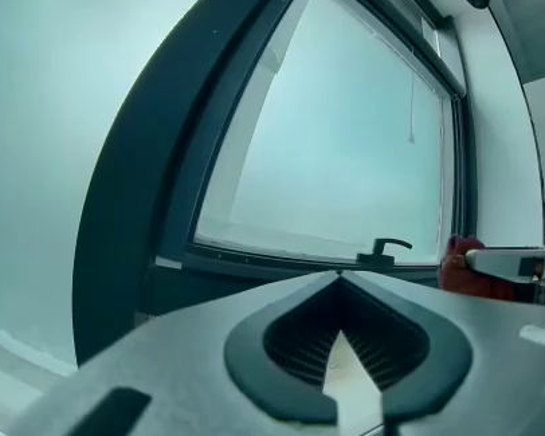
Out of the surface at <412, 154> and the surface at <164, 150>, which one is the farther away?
Looks like the surface at <412, 154>.
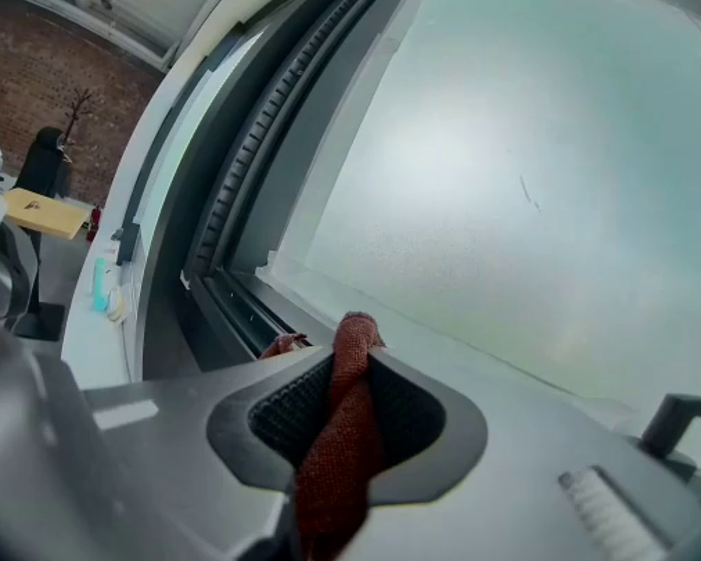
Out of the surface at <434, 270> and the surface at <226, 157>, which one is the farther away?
Looks like the surface at <226, 157>.
